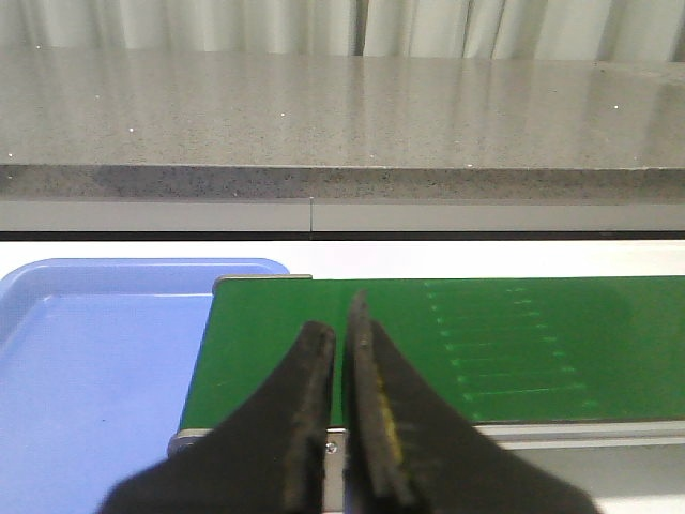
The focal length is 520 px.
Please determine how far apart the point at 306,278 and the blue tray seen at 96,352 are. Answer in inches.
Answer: It's about 7.3 in.
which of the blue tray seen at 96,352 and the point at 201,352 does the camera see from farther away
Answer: Probably the blue tray seen at 96,352.
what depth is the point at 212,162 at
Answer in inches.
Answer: I'd say 22.8 in.
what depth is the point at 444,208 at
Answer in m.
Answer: Depth: 0.610 m.
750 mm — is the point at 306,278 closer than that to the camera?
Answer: Yes
